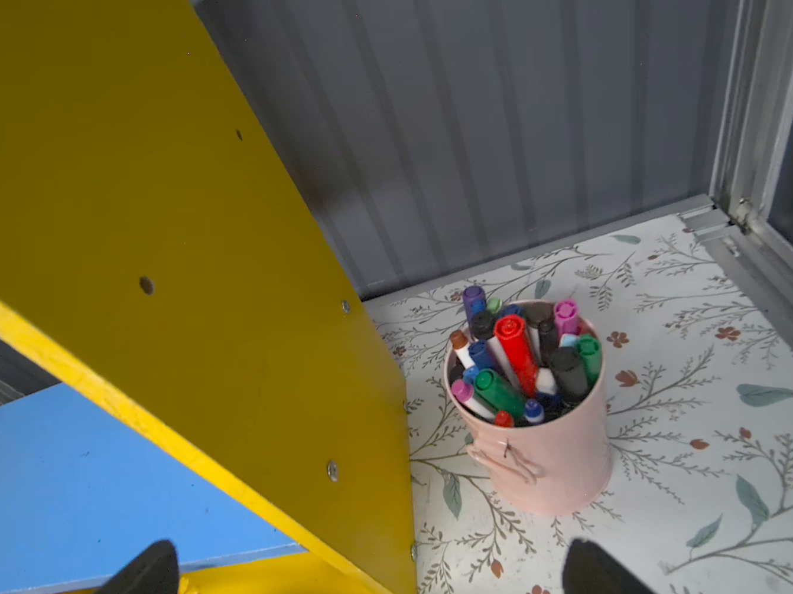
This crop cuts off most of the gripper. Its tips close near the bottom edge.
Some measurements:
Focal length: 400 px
the blue board at [49, 493] left or right of hand: left
gripper advance needed to reach the blue board at [49, 493]: 16.4 centimetres
